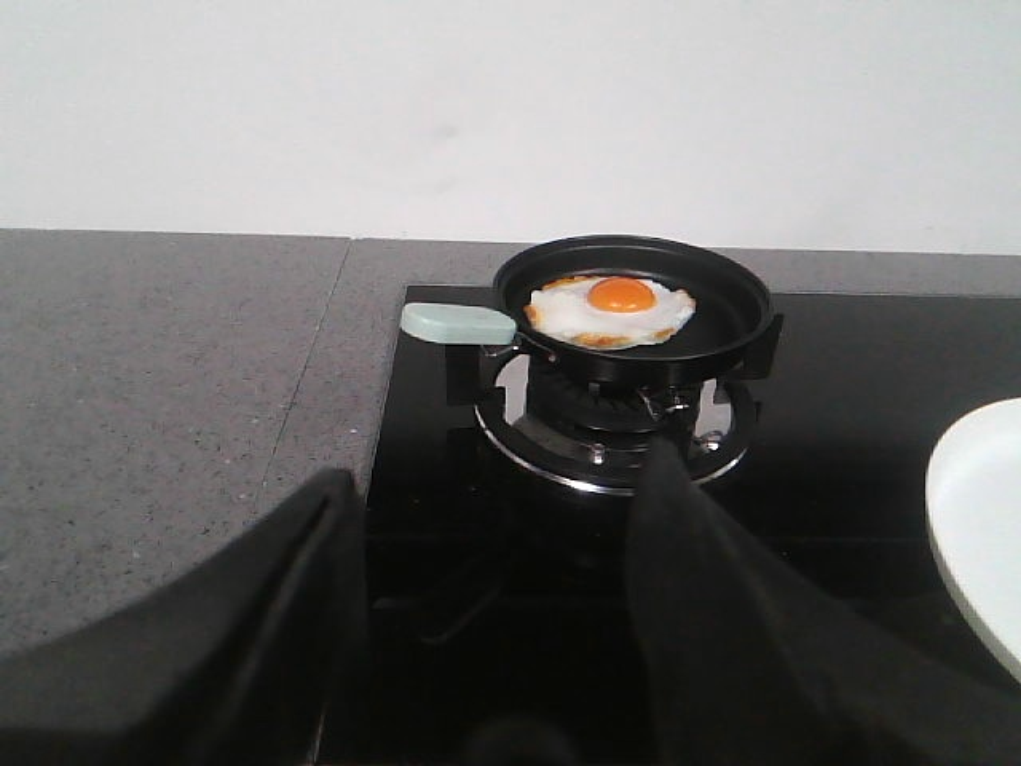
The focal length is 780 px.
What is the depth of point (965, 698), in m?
0.065
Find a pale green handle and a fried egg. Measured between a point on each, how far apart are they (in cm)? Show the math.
Pale green handle: at (437, 323), depth ≈ 36.9 cm
Fried egg: at (591, 311), depth ≈ 47.1 cm
Difference in the image plane ≈ 8.3 cm
Depth difference = 47.1 − 36.9 = 10.2 cm
Distance = √(difference in the image plane² + depth difference²) = √(8.3² + 10.2²) = 13.2 cm
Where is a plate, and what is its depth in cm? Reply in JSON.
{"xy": [973, 479], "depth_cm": 37.9}
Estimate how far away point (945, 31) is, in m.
0.652
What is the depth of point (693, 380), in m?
0.419
